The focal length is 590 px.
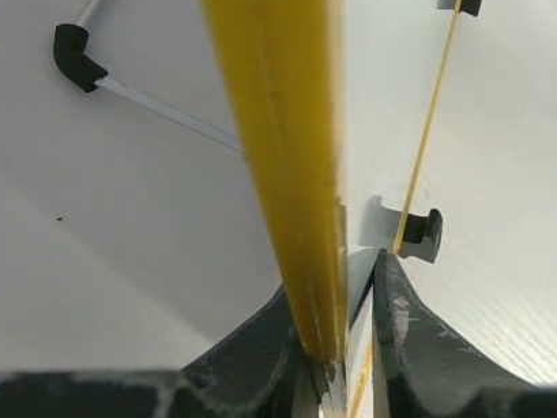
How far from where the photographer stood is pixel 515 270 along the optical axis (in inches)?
11.88

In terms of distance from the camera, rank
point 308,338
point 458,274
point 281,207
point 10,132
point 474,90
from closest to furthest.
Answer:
point 281,207 → point 308,338 → point 10,132 → point 458,274 → point 474,90

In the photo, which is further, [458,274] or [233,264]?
[458,274]

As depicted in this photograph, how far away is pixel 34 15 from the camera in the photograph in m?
0.216

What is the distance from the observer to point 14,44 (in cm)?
21.1

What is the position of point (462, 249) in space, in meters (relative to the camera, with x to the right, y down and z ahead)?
(0.093, 0.021, 0.287)

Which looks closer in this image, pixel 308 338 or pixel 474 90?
pixel 308 338

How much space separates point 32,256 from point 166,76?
82 millimetres

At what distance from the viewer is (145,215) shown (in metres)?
0.219

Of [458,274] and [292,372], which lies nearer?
[292,372]

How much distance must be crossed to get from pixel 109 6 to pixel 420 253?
16.3 cm

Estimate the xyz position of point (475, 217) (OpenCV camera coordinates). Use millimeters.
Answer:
(103, 4, 296)

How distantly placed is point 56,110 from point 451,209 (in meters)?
0.183

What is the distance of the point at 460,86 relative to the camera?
0.309m

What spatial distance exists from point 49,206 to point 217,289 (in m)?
0.065

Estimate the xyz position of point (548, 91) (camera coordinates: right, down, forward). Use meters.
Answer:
(0.168, -0.073, 0.345)

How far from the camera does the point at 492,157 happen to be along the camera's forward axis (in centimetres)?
31.0

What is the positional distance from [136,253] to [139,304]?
1.8 centimetres

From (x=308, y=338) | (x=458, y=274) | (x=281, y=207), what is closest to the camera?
(x=281, y=207)

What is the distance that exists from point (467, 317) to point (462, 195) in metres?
0.062

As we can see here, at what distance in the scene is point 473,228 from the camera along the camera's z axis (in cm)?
29.3

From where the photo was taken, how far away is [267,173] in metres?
0.064

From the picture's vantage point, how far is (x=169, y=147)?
0.751 ft
